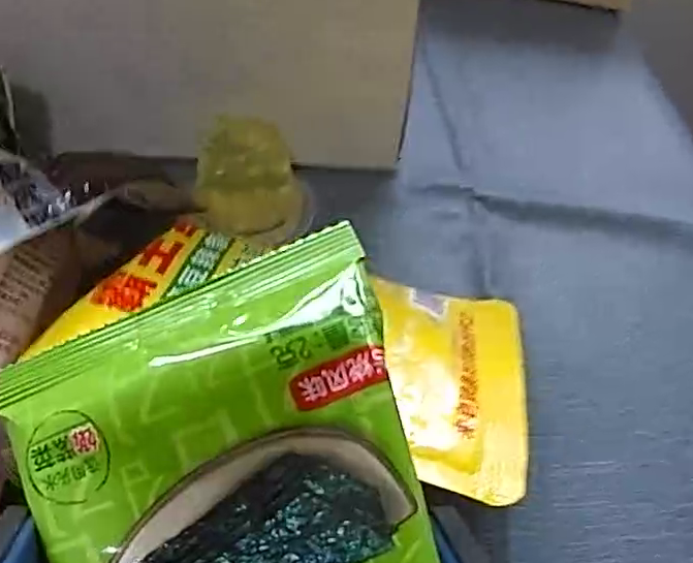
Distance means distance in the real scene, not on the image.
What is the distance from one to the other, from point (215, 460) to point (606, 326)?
15.6 centimetres

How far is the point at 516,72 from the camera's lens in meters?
0.282

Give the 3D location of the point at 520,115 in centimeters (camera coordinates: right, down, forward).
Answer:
(7.7, -7.2, 26.4)

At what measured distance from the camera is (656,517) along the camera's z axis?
17.0 cm

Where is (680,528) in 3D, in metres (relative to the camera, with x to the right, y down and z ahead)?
(0.107, 0.072, 0.168)

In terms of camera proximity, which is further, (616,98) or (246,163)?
(616,98)

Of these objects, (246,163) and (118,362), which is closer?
(118,362)

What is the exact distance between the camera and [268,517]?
9.3 cm

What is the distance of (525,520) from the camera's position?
16.7 centimetres

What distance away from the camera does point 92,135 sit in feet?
0.723

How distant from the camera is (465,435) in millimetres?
139

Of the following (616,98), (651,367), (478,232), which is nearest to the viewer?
(651,367)

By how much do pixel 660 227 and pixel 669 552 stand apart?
127mm

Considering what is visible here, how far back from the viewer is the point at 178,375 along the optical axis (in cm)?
10.2

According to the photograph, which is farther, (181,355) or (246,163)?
(246,163)

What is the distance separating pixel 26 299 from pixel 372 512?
11.7 cm

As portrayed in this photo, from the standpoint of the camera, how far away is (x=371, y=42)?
0.188m

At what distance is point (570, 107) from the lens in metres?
0.271

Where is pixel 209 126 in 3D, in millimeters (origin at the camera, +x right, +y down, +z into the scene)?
(-47, -56, 218)

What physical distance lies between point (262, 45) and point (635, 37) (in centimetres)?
24.4

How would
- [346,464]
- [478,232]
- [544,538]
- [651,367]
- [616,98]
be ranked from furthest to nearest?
[616,98], [478,232], [651,367], [544,538], [346,464]

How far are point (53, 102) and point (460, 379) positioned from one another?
6.62 inches
